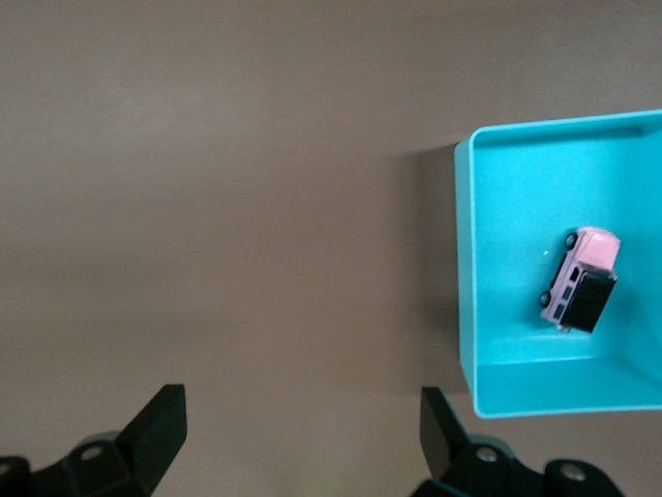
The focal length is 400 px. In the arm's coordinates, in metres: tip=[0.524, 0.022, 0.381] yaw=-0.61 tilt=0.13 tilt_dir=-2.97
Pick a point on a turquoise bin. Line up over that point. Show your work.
Turquoise bin: pixel (534, 181)
Spot straight below the gripper: (347, 241)
Error right in the picture: about 0.215 m
Error up in the picture: about 0.072 m
Picture right, in the arm's axes = (cos(yaw), sin(yaw)) = (cos(-0.61), sin(-0.61)) = (0.820, -0.573)
Picture up, in the arm's axes = (-sin(yaw), cos(yaw)) = (0.573, 0.820)
Move = error right * picture right + error up * picture up = 0.215 * (0.820, -0.573) + 0.072 * (0.573, 0.820) = (0.218, -0.064) m
Target = tip + move = (0.524, 0.022) + (0.218, -0.064) = (0.742, -0.042) m
Length of the move = sqrt(0.218^2 + (-0.064)^2) = 0.227 m
Lined up before the move (within 0.02 m)? 0.227 >= 0.02, so no
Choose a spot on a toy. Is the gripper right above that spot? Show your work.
Toy: pixel (577, 294)
Spot straight below the gripper: (347, 241)
Error right in the picture: about 0.262 m
Error up in the picture: about -0.052 m
Picture right, in the arm's axes = (cos(yaw), sin(yaw)) = (cos(-0.61), sin(-0.61)) = (0.820, -0.573)
Picture up, in the arm's axes = (-sin(yaw), cos(yaw)) = (0.573, 0.820)
Move = error right * picture right + error up * picture up = 0.262 * (0.820, -0.573) + (-0.052) * (0.573, 0.820) = (0.185, -0.193) m
Target = tip + move = (0.524, 0.022) + (0.185, -0.193) = (0.709, -0.171) m
Length of the move = sqrt(0.185^2 + (-0.193)^2) = 0.267 m
Lined up (within 0.02 m)? 0.267 >= 0.02, so no
